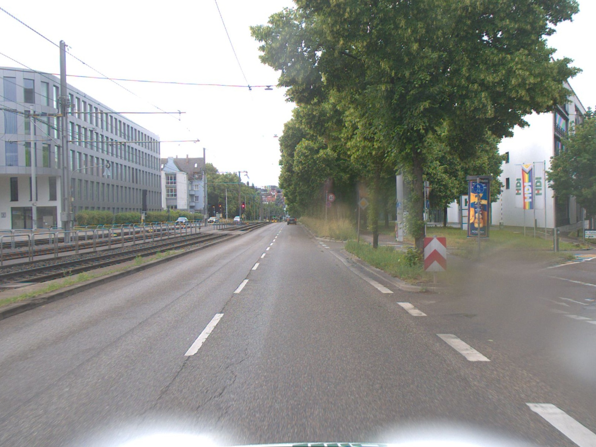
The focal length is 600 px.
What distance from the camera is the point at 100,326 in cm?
855

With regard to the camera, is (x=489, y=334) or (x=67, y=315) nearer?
(x=489, y=334)

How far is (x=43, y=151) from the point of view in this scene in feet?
235

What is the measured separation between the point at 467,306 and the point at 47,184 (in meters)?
73.6

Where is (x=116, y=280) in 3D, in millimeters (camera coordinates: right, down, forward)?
(-4392, 1313, 14639)

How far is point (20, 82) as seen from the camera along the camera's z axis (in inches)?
2752

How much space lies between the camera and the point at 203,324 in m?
8.71

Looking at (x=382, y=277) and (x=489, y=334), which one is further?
(x=382, y=277)

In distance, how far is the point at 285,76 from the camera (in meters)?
16.3

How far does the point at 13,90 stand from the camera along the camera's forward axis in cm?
6928

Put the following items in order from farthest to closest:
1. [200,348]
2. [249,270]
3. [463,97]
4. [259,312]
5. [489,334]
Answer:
1. [249,270]
2. [463,97]
3. [259,312]
4. [489,334]
5. [200,348]

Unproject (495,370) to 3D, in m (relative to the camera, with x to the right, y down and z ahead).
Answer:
(2.04, 1.44, 6.17)

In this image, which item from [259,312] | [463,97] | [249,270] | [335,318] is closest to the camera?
[335,318]

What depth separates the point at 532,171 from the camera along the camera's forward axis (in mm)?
55367

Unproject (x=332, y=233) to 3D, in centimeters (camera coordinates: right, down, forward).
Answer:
(244, 66, 4319)

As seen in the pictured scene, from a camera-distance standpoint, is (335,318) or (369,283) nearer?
(335,318)

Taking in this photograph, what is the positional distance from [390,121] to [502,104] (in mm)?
3006

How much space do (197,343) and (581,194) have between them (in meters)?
63.3

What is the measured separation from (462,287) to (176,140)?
85.8 ft

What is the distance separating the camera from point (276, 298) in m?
11.5

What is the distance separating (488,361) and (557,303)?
18.0ft

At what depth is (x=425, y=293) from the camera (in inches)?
484

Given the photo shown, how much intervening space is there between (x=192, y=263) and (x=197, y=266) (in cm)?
89
